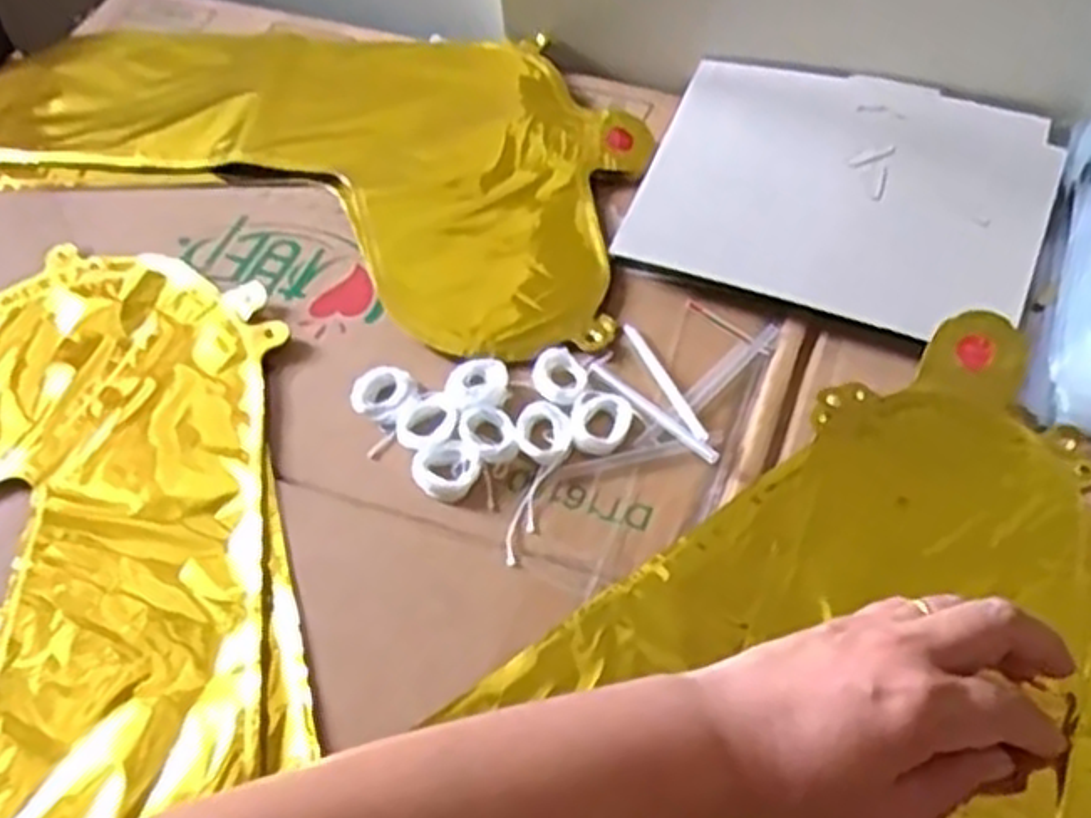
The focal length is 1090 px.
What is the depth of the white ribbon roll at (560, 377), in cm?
49.3
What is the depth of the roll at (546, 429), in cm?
47.3
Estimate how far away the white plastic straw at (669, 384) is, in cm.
49.5
